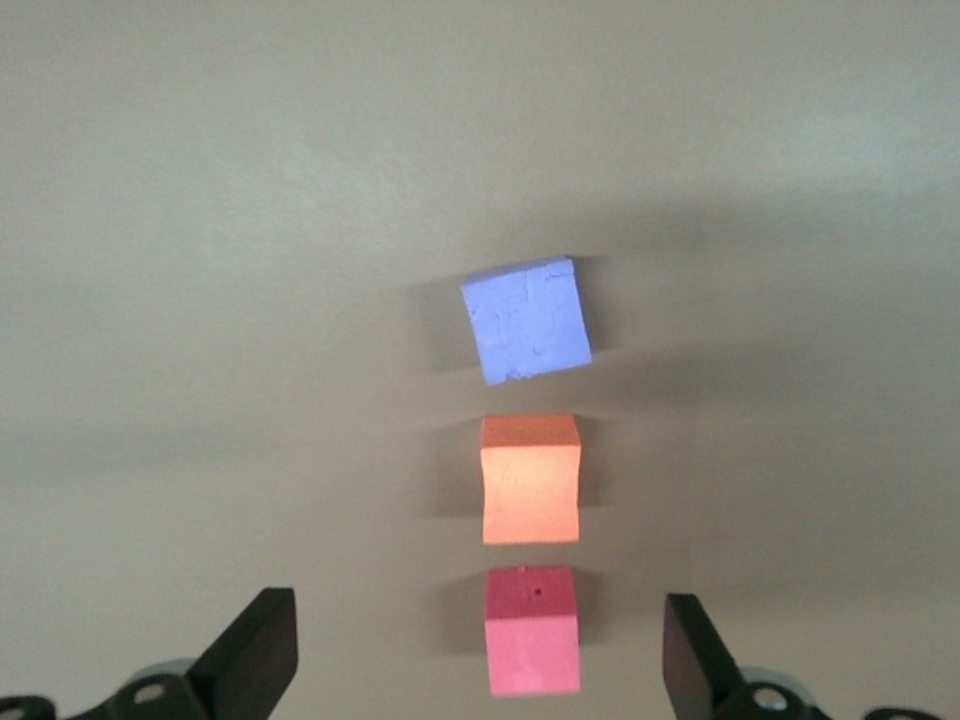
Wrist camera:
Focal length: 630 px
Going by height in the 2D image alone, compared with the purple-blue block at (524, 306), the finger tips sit lower.
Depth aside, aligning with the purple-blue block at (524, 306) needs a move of 0.5 inches to the right and 3.7 inches up.
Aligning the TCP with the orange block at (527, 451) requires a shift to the right.
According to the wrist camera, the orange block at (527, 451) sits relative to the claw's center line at 0.4 inches up.
